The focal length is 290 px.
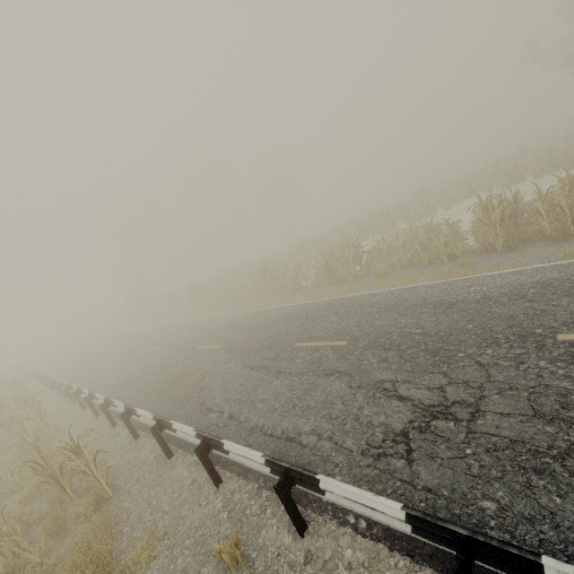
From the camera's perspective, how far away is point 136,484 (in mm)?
6168

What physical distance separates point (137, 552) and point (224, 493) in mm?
1445

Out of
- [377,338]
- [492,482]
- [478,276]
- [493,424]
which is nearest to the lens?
[492,482]

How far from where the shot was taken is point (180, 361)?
11805mm

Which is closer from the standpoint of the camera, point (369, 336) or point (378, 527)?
point (378, 527)

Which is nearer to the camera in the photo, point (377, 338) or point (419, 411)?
point (419, 411)

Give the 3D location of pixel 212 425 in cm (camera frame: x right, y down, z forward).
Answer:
(-176, 325, 673)

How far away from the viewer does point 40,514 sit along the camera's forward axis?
21.0 feet

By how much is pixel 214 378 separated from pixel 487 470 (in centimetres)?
728

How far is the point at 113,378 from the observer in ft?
45.2

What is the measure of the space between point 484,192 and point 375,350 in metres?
20.1

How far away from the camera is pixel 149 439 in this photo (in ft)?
24.9

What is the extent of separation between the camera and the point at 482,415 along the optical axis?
4070 mm

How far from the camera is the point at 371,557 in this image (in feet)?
10.7

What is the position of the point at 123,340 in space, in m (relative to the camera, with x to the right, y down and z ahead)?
(-13.02, 4.24, 22.83)

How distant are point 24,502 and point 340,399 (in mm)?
8435

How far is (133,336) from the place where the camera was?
2261cm

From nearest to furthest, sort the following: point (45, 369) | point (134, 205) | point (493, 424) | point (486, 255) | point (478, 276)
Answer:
point (493, 424) < point (478, 276) < point (486, 255) < point (45, 369) < point (134, 205)

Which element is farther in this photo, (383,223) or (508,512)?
(383,223)

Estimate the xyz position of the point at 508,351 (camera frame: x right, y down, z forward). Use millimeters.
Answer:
(3815, 1107, 4953)
